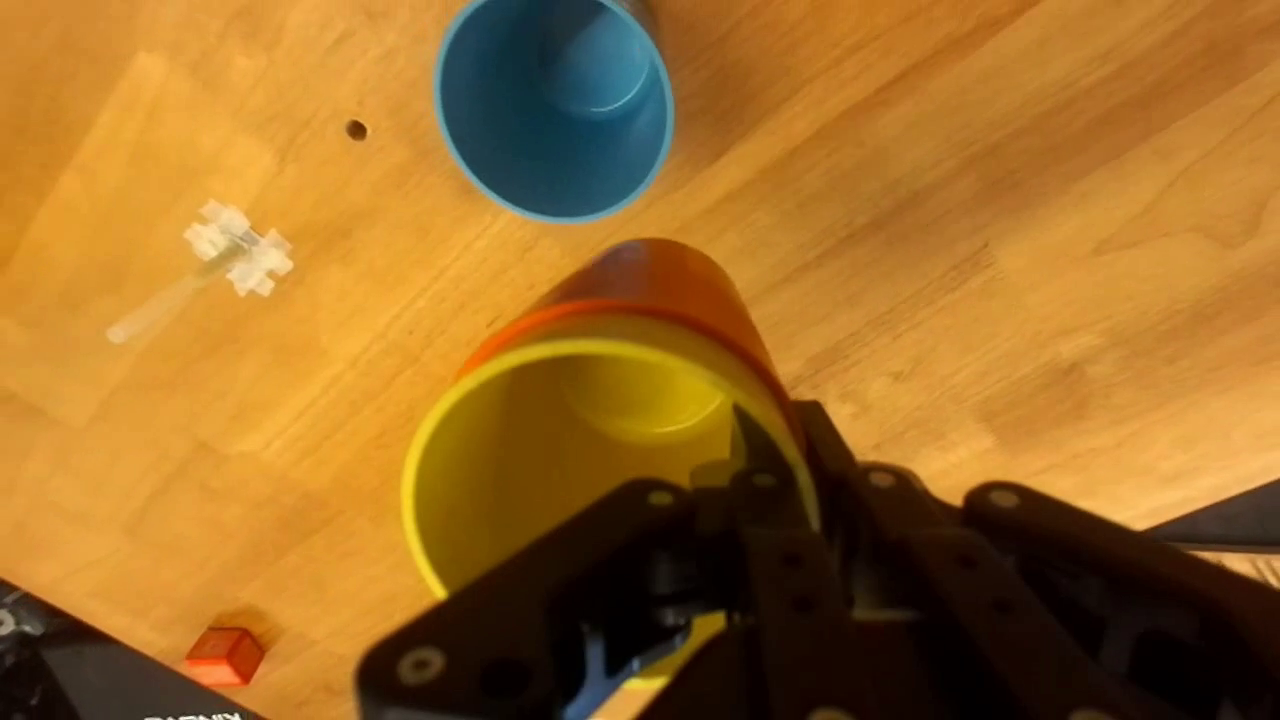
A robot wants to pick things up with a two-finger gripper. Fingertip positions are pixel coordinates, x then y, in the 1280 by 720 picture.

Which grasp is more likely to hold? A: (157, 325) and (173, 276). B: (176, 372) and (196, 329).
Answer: A

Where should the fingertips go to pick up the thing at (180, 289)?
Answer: [[127, 293], [193, 325]]

